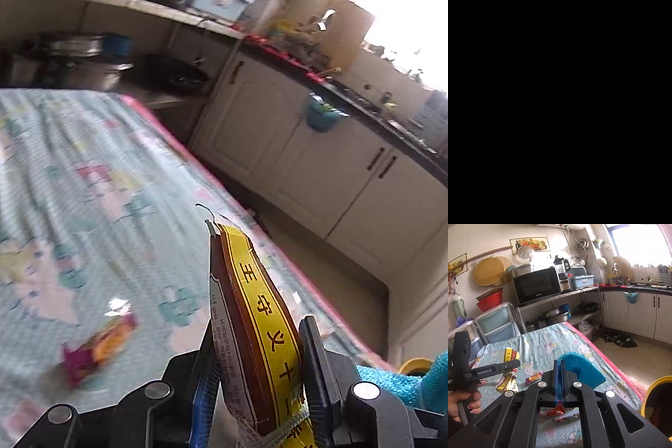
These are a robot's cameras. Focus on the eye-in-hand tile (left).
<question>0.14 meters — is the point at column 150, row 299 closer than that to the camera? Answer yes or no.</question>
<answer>No</answer>
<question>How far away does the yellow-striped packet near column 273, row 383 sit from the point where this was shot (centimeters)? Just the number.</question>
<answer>8.6</answer>
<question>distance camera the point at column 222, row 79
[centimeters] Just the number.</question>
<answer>145.2</answer>
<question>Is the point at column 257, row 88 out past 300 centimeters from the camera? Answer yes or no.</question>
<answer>No</answer>
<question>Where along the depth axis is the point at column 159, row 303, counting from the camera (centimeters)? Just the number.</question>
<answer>29.4</answer>
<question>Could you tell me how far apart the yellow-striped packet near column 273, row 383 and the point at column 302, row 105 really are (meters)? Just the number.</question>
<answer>1.436</answer>
